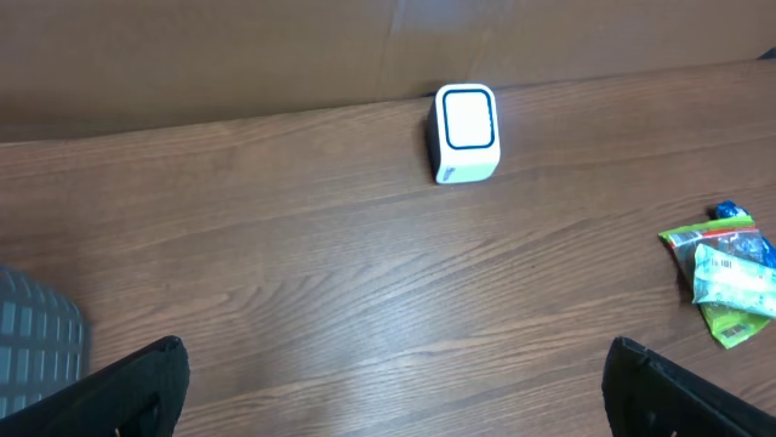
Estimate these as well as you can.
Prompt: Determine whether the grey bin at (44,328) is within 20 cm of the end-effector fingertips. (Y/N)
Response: N

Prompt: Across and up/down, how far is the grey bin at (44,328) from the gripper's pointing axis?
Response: left by 32.0 cm, down by 17.6 cm

